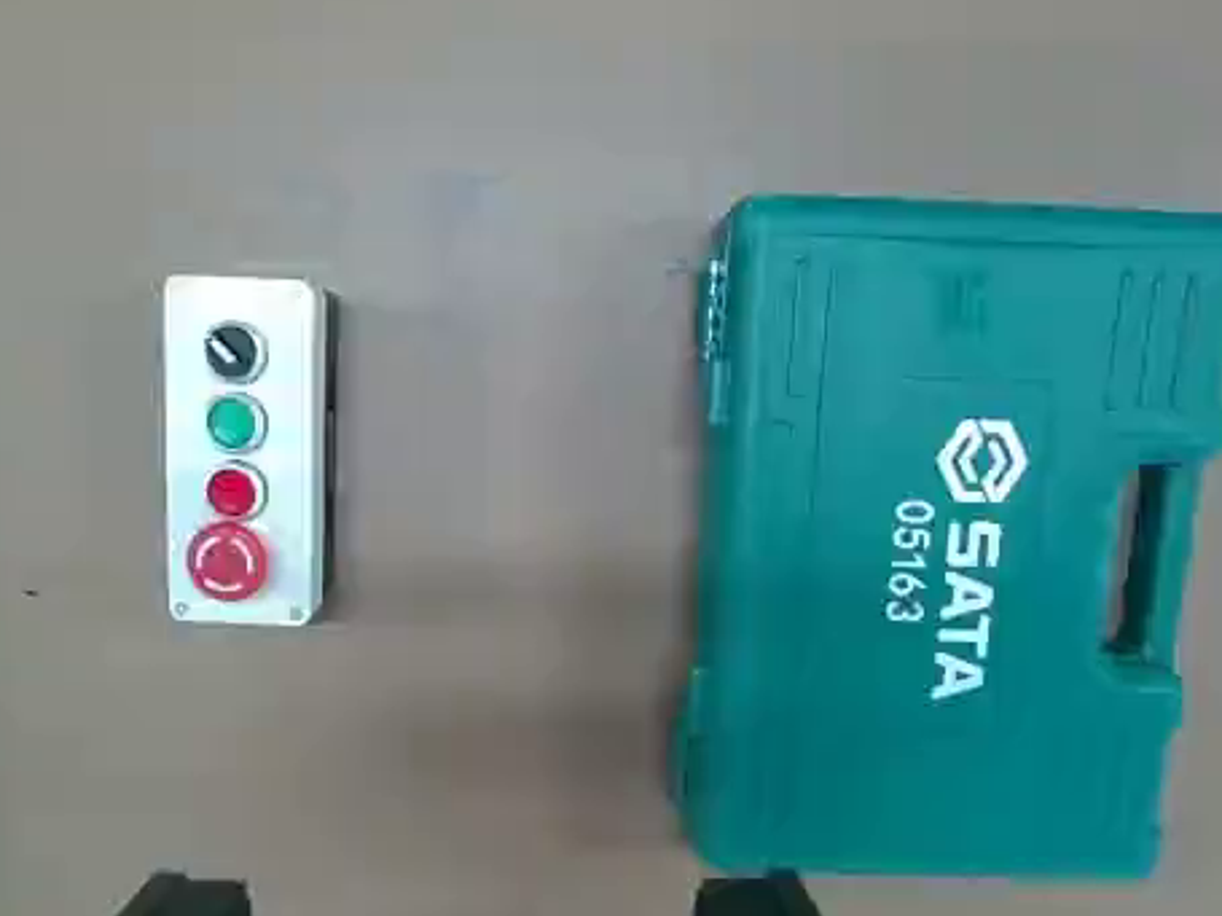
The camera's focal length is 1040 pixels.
### Estimate the true distance between the small red button located at x=229, y=490 and the larger red emergency stop button located at x=224, y=557.
A) 0.174 m
B) 0.032 m
C) 0.100 m
D) 0.057 m
B

### What does the larger red emergency stop button located at x=224, y=557 measure across?
A) 0.057 m
B) 0.037 m
B

### In this picture, how far from the camera is the small red button located at x=229, y=490?
A) 0.499 m
B) 0.287 m
A

